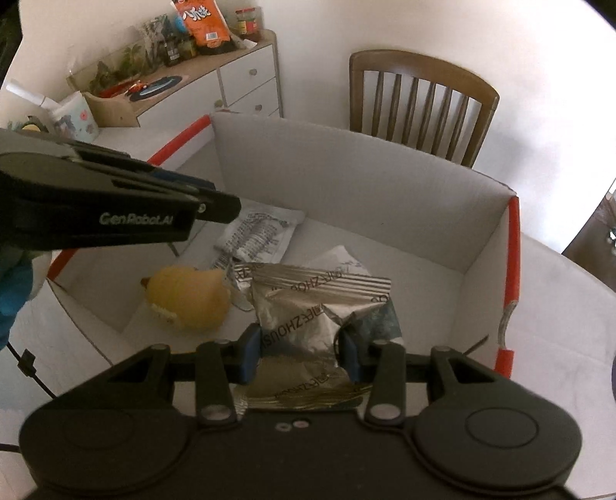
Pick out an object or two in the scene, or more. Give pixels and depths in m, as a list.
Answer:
- yellow plush toy [188, 300]: 0.196 m

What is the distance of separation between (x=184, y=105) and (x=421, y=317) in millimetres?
687

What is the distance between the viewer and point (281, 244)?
267 mm

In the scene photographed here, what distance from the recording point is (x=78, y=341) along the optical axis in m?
0.227

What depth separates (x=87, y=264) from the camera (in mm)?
174

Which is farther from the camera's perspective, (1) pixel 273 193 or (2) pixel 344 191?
(1) pixel 273 193

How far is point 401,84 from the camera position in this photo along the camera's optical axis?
2.384ft

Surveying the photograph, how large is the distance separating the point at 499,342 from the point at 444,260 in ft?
0.458

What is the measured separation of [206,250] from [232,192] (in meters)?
0.079

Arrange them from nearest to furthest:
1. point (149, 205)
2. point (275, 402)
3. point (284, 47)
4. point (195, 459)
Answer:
point (195, 459)
point (149, 205)
point (275, 402)
point (284, 47)

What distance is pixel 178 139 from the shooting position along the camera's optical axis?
221mm

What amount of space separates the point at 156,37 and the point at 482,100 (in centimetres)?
99.2

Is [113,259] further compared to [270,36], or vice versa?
[270,36]

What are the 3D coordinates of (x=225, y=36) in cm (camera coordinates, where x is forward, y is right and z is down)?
(63.7, -23.0, -68.1)

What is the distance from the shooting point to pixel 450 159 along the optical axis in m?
0.804

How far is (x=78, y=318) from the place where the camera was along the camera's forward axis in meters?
0.132

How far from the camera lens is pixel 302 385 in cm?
12.7

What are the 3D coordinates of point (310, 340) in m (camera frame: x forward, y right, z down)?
(0.129, 0.004, 0.036)
